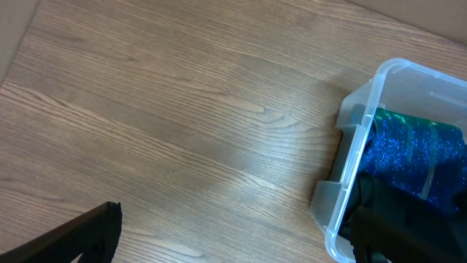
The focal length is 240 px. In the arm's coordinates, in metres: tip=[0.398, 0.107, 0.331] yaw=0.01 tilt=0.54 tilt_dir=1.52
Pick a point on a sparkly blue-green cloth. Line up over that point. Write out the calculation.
Sparkly blue-green cloth: at (414, 155)
Going straight down, the gripper lands at: (227, 166)
Offset right in the picture ~ 0.299 m
Offset up in the picture ~ 0.022 m
Picture right, in the arm's axes = (cos(yaw), sin(yaw)) = (cos(0.01), sin(0.01)) = (1.000, 0.010)
Picture up, in the arm's axes = (-sin(yaw), cos(yaw)) = (-0.010, 1.000)
Move = offset right * picture right + offset up * picture up = 0.299 * (1.000, 0.010) + 0.022 * (-0.010, 1.000) = (0.299, 0.025) m
Target = tip + move = (0.398, 0.107) + (0.299, 0.025) = (0.697, 0.132) m
Length of the move = sqrt(0.299**2 + 0.025**2) = 0.300 m
Already lined up (within 0.02 m)? 0.300 >= 0.02, so no
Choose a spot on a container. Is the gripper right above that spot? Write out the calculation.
Container: at (409, 88)
Going straight down, the gripper lands at: (227, 166)
Offset right in the picture ~ 0.269 m
Offset up in the picture ~ 0.121 m
Picture right, in the arm's axes = (cos(yaw), sin(yaw)) = (cos(0.01), sin(0.01)) = (1.000, 0.010)
Picture up, in the arm's axes = (-sin(yaw), cos(yaw)) = (-0.010, 1.000)
Move = offset right * picture right + offset up * picture up = 0.269 * (1.000, 0.010) + 0.121 * (-0.010, 1.000) = (0.268, 0.124) m
Target = tip + move = (0.398, 0.107) + (0.268, 0.124) = (0.666, 0.231) m
Length of the move = sqrt(0.268**2 + 0.124**2) = 0.295 m
Lined up (within 0.02 m)? 0.295 >= 0.02, so no
